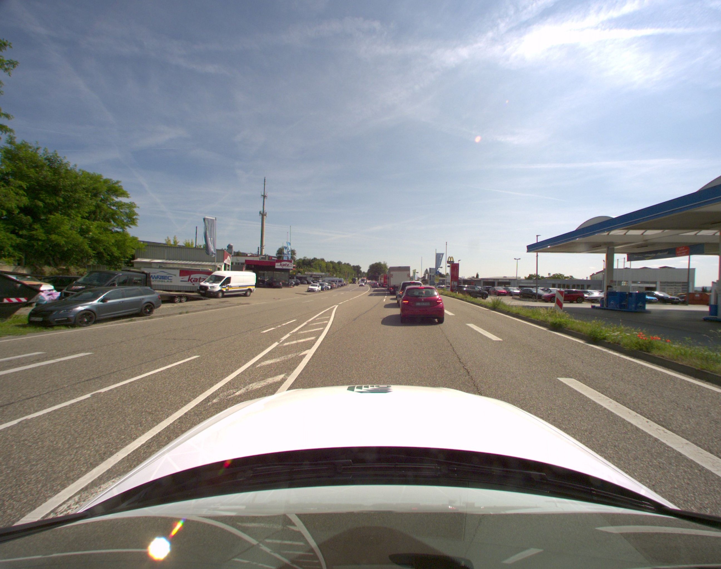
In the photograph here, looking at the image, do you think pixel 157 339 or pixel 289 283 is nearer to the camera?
pixel 157 339

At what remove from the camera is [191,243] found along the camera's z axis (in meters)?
59.9

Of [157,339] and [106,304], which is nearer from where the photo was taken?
[157,339]

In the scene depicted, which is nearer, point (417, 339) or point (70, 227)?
point (417, 339)

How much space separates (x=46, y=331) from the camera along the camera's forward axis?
953 cm

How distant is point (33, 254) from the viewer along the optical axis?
61.7 feet

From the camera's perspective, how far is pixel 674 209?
12.0m

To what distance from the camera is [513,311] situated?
1290 centimetres

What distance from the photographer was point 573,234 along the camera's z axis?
19.4 metres

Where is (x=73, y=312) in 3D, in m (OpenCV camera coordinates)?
(-11.32, 1.12, 10.44)

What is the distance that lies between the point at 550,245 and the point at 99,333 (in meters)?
28.1

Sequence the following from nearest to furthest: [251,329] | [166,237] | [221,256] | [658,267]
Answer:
1. [251,329]
2. [221,256]
3. [166,237]
4. [658,267]

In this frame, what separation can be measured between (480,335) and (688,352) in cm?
389

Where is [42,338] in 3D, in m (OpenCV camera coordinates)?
(-9.90, 1.69, 8.28)

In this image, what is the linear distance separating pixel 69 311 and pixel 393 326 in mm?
12483

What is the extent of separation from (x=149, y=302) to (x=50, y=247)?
13.5 metres

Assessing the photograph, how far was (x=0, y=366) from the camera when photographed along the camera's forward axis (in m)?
5.37

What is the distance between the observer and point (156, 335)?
8528mm

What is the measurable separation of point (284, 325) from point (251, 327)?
1184mm

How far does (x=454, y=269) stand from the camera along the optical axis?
36670 millimetres

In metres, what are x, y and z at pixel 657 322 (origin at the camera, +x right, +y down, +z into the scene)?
(13.88, 1.84, 12.81)

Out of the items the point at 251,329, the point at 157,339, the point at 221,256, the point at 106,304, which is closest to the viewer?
the point at 157,339

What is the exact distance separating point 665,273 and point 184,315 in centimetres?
8784
